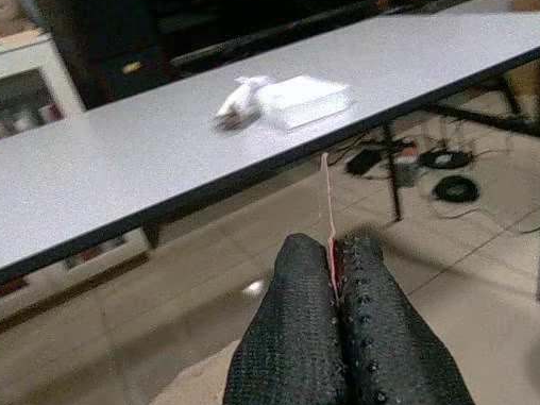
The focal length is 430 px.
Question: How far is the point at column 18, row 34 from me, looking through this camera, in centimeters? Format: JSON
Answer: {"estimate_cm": 154.2}

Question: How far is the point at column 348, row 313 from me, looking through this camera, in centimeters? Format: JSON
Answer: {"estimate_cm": 6.8}

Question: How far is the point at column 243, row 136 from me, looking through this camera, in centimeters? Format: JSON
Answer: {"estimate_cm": 65.2}

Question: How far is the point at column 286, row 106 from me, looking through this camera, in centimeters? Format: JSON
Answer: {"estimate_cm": 61.5}

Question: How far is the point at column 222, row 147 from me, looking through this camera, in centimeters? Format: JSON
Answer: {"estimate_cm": 63.3}

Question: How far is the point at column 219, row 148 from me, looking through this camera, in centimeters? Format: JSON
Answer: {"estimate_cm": 63.2}

